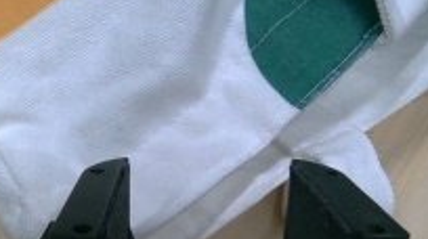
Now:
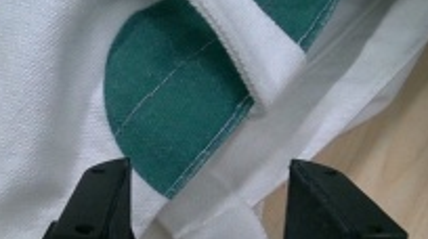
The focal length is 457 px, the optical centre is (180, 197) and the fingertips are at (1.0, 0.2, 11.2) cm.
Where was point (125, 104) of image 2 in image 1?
[264, 23]
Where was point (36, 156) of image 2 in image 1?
[189, 54]
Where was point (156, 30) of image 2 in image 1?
out of view
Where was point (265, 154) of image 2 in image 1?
[370, 91]
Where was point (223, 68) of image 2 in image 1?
[353, 1]
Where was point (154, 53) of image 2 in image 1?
out of view
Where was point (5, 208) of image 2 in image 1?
[154, 100]
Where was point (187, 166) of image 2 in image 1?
[318, 83]
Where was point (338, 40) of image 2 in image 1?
out of view
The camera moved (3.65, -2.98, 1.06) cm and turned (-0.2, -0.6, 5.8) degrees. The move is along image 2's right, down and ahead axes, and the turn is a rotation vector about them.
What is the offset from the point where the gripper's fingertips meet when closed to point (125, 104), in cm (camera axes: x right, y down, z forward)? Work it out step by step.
In image 1: (264, 23)
Lens distortion: small
Without the rotation = (264, 23) rotated by (0.2, 0.6, -5.8) degrees = (251, 13)
Disparity in x = 251 - 125 = 126 px
Pixels from centre = 251 - 180 = 71 px
Depth = (focal length · move right - pixels from centre · move ahead) / disparity = (457 · 3.65 - 71 · 1.06) / 126 = (1668.05 - 75.26) / 126 = 1592.79 / 126 = 12.6 cm
Right of the camera = (x - centre x) · depth / focal length = (125 - 180) · 12.6 / 457 = -1.5 cm
Down from the camera = (y - centre y) · depth / focal length = (104 - 197) · 12.6 / 457 = -2.6 cm
From the fingertips = (right, down, depth) - fingertips = (-1.5, -2.6, 12.6) - (1.0, 0.2, 11.2) = (-2.5, -2.8, 1.4) cm
If I closed now, would that point be between the fingertips? no
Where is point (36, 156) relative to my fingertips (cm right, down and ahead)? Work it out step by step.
In image 1: (189, 54)
Lens distortion: small
Without the rotation = (189, 54) rotated by (0.2, 0.6, -5.8) degrees = (179, 52)
Disparity in x = 179 - 36 = 143 px
Pixels from centre = 179 - 180 = -1 px
Depth = (focal length · move right - pixels from centre · move ahead) / disparity = (457 · 3.65 - (-1) · 1.06) / 143 = (1668.05 - (-1.06)) / 143 = 1669.11 / 143 = 11.7 cm
Right of the camera = (x - centre x) · depth / focal length = (36 - 180) · 11.7 / 457 = -3.7 cm
Down from the camera = (y - centre y) · depth / focal length = (156 - 197) · 11.7 / 457 = -1.0 cm
From the fingertips = (right, down, depth) - fingertips = (-3.7, -1.0, 11.7) - (1.0, 0.2, 11.2) = (-4.7, -1.2, 0.5) cm
If I closed now, would that point be between the fingertips? maybe
